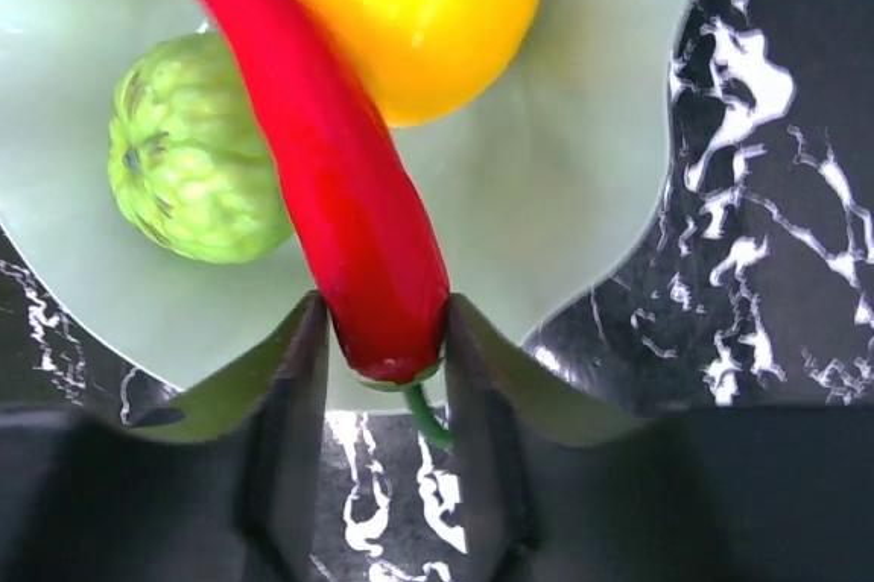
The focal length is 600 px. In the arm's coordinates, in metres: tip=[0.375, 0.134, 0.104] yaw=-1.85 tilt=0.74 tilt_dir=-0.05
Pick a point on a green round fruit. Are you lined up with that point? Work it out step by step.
Green round fruit: pixel (190, 166)
Spot straight below the gripper: (386, 307)
Error right in the picture ≈ -0.061 m
Error up in the picture ≈ 0.035 m
Picture right, in the arm's axes = (cos(yaw), sin(yaw)) = (cos(-1.85), sin(-1.85)) = (-0.276, -0.961)
Picture up, in the arm's axes = (-sin(yaw), cos(yaw)) = (0.961, -0.276)
Move = error right × picture right + error up × picture up = -0.061 × (-0.276, -0.961) + 0.035 × (0.961, -0.276) = (0.050, 0.049) m
Goal = tip + move = (0.375, 0.134) + (0.050, 0.049) = (0.425, 0.183) m
Length of the move = √(0.050² + 0.049²) = 0.070 m
Lined up (within 0.02 m)? 0.070 ≥ 0.02, so no
